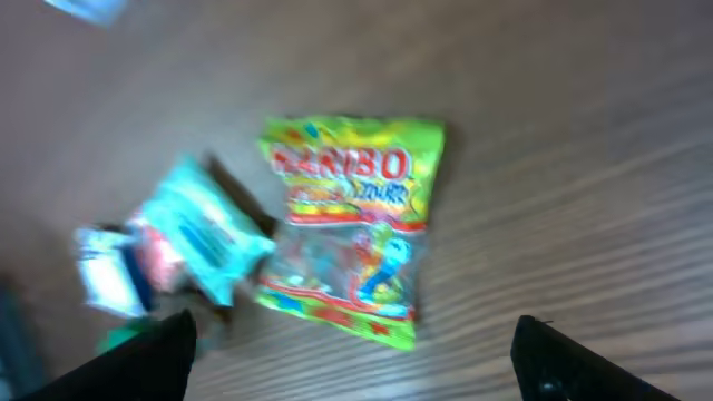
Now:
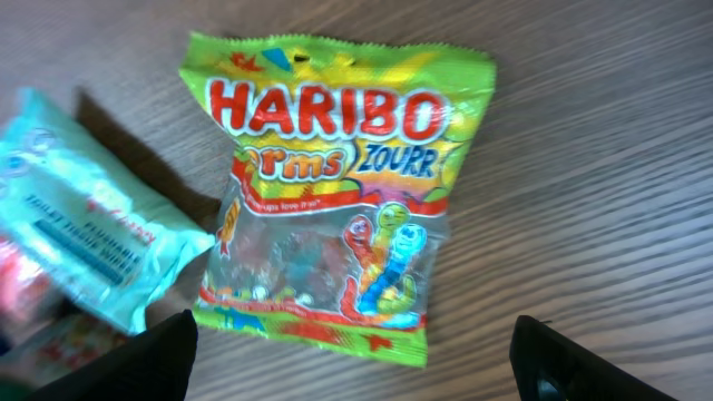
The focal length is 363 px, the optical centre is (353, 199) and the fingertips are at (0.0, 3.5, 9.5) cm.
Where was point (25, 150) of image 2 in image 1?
[179, 186]
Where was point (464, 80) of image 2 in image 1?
[421, 141]
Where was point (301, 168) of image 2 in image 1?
[318, 196]
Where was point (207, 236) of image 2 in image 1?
[269, 241]
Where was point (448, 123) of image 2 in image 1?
[411, 168]
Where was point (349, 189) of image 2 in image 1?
[350, 211]
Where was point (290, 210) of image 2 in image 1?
[313, 222]
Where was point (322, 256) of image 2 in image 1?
[337, 257]
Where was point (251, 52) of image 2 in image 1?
[297, 127]
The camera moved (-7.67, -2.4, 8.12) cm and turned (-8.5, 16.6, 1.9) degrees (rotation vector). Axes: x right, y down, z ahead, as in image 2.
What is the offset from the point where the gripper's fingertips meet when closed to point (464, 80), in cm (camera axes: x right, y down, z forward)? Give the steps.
Same point in image 1: (421, 141)
Lens distortion: small
Without the rotation = (421, 141) rotated by (8.5, -16.6, -1.9) degrees = (312, 84)
Parallax in x = 312 - 464 = -152 px
Pixels from centre = 312 - 353 = -41 px
Depth = (focal length · move right - pixels from centre · move ahead) / parallax = (363 · (-7.67) - (-41) · 8.12) / (-152) = (-2784.21 - (-332.92)) / (-152) = -2451.29 / (-152) = 16.1 cm
Right of the camera = (x - centre x) · depth / focal length = (464 - 353) · 16.1 / 363 = 4.9 cm
Down from the camera = (y - centre y) · depth / focal length = (80 - 199) · 16.1 / 363 = -5.3 cm
From the fingertips = (right, down, depth) - fingertips = (4.9, -5.3, 16.1) - (0.0, 3.5, 9.5) = (4.9, -8.8, 6.6) cm
Between the fingers? no
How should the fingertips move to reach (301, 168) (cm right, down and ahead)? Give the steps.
Same point in image 1: (318, 196)
Lens distortion: small
Without the rotation = (318, 196) rotated by (8.5, -16.6, -1.9) degrees = (203, 142)
Parallax in x = 203 - 301 = -98 px
Pixels from centre = 203 - 353 = -150 px
Depth = (focal length · move right - pixels from centre · move ahead) / parallax = (363 · (-7.67) - (-150) · 8.12) / (-98) = (-2784.21 - (-1218)) / (-98) = -1566.21 / (-98) = 16.0 cm
Right of the camera = (x - centre x) · depth / focal length = (301 - 353) · 16.0 / 363 = -2.3 cm
Down from the camera = (y - centre y) · depth / focal length = (168 - 199) · 16.0 / 363 = -1.4 cm
From the fingertips = (right, down, depth) - fingertips = (-2.3, -1.4, 16.0) - (0.0, 3.5, 9.5) = (-2.3, -4.9, 6.5) cm
Between the fingers? no
